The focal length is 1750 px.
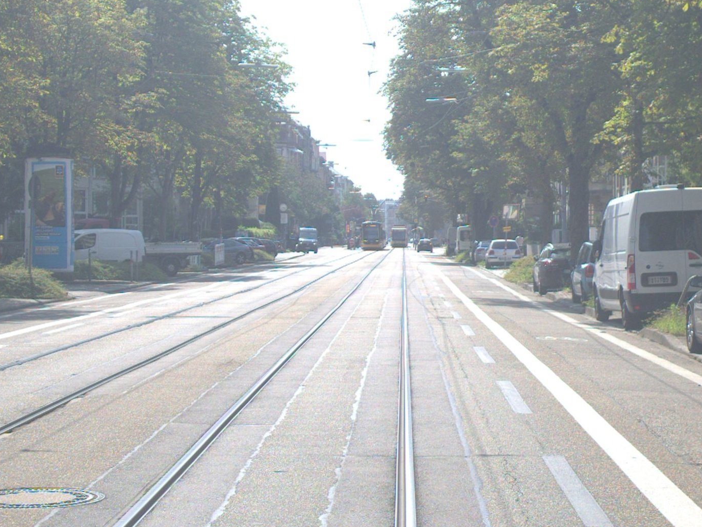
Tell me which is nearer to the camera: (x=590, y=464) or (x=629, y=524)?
(x=629, y=524)

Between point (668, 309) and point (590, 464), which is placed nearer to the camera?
point (590, 464)

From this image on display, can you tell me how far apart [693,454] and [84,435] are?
446 centimetres

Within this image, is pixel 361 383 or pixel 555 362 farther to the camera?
pixel 555 362

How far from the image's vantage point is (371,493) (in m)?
10.3

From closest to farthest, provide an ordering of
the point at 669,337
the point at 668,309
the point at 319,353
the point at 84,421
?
1. the point at 84,421
2. the point at 319,353
3. the point at 669,337
4. the point at 668,309

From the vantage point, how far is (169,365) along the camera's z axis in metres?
20.3

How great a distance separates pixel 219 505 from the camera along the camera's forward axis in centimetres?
990

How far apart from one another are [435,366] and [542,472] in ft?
29.2

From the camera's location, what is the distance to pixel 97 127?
5682 centimetres

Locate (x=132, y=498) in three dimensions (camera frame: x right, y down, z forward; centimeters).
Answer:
(-125, 135, 1011)

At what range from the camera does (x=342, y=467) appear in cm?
1141

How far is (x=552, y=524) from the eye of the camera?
9234mm

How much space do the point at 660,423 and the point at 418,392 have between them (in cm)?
335

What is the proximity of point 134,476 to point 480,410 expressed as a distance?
4.87m

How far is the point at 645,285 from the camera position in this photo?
30454mm

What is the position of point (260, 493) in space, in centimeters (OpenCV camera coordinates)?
(-53, 134, 1034)

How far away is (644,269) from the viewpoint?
98.9ft

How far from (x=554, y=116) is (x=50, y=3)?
16926mm

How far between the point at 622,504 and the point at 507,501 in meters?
0.67

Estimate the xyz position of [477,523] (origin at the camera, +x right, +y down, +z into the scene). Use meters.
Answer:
(0.67, 1.37, 9.25)

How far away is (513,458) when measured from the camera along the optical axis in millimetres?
11893

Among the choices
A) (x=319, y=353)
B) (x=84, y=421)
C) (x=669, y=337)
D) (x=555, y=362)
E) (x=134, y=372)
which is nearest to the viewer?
(x=84, y=421)
